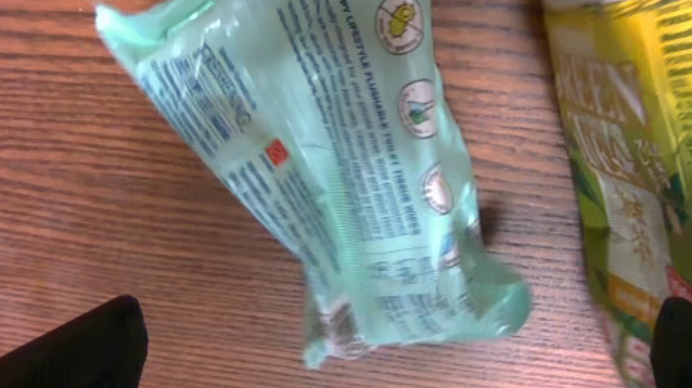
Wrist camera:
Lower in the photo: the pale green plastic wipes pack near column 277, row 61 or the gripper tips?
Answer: The gripper tips.
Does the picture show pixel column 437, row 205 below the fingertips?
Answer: No.
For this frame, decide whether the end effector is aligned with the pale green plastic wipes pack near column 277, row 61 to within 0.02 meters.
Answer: No
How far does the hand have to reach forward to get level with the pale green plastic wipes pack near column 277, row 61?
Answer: Approx. 3.6 centimeters.
